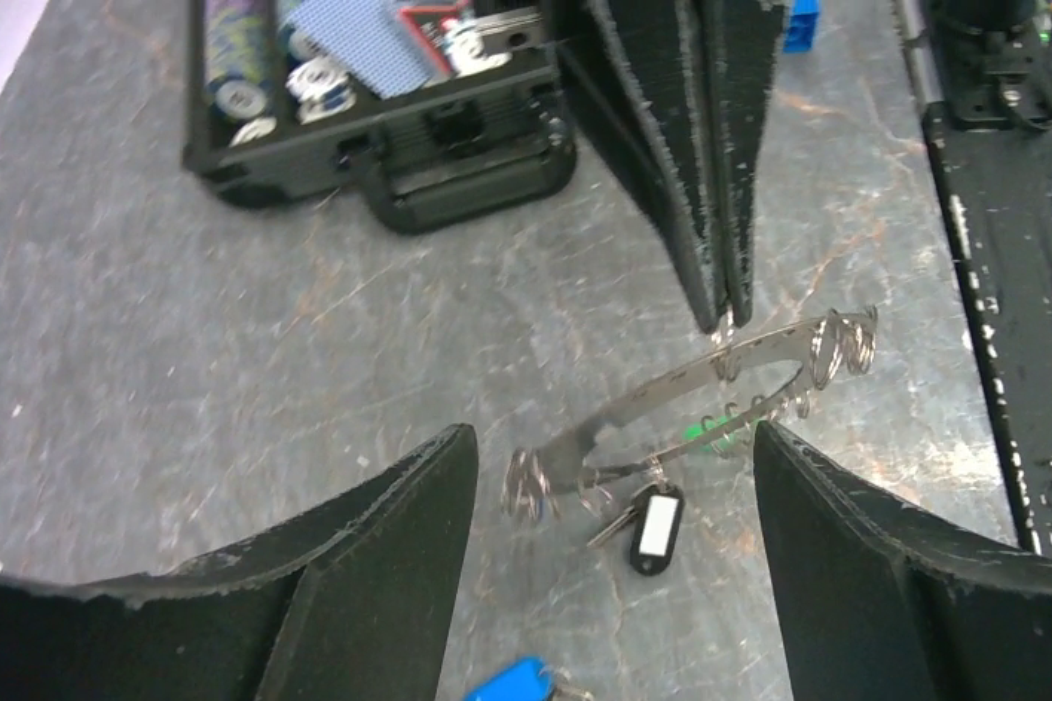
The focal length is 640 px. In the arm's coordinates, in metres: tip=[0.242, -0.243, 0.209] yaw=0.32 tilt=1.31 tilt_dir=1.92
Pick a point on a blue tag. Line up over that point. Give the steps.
Blue tag: at (529, 679)
Where the gripper would land: (663, 551)
Gap right in the image ≈ -0.065 m
Gap up in the image ≈ -0.057 m
Image right, in the arm's axes = (cos(yaw), sin(yaw)) = (cos(0.32), sin(0.32)) = (0.949, 0.315)
Image up, in the arm's axes = (-sin(yaw), cos(yaw)) = (-0.315, 0.949)
Move = gap right × image right + gap up × image up = -0.065 × (0.949, 0.315) + (-0.057) × (-0.315, 0.949) = (-0.044, -0.075) m
New position = tip + move = (0.242, -0.243) + (-0.044, -0.075) = (0.198, -0.318) m
Distance to move = √((-0.044)² + (-0.075)²) = 0.087 m
Lined up before the move (within 0.02 m)? 0.087 ≥ 0.02, so no
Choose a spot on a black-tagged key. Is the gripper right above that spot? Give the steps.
Black-tagged key: at (660, 501)
Where the gripper would land: (663, 551)
Gap right in the image ≈ -0.001 m
Gap up in the image ≈ 0.026 m
Image right, in the arm's axes = (cos(yaw), sin(yaw)) = (cos(0.32), sin(0.32)) = (0.949, 0.315)
Image up, in the arm's axes = (-sin(yaw), cos(yaw)) = (-0.315, 0.949)
Move = gap right × image right + gap up × image up = -0.001 × (0.949, 0.315) + 0.026 × (-0.315, 0.949) = (-0.009, 0.024) m
New position = tip + move = (0.242, -0.243) + (-0.009, 0.024) = (0.233, -0.219) m
Distance to move = √((-0.009)² + 0.024²) = 0.026 m
Lined up (within 0.02 m)? 0.026 ≥ 0.02, so no
